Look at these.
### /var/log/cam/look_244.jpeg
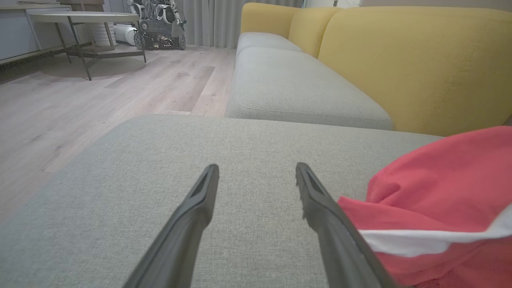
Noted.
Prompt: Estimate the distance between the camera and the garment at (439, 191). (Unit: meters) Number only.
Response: 0.171

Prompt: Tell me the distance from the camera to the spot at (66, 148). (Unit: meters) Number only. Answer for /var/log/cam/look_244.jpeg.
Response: 0.850

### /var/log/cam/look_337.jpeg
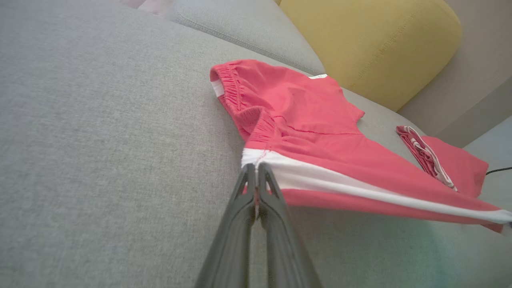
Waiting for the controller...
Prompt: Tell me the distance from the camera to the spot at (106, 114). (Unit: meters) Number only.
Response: 0.169

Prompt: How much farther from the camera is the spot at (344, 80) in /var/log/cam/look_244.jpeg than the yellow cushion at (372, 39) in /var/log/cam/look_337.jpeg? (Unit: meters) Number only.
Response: 0.259

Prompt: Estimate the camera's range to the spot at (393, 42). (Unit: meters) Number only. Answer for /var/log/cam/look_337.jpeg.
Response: 0.574

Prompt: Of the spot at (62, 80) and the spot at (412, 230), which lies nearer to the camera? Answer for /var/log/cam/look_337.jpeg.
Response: spot at (62, 80)

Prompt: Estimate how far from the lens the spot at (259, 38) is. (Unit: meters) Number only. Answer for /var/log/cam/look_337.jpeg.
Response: 0.591

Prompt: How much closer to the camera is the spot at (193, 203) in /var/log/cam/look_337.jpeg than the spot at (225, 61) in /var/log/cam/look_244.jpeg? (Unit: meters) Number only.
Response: 2.369

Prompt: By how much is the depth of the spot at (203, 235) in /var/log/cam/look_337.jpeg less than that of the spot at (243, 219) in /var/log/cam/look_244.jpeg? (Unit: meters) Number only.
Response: 0.075

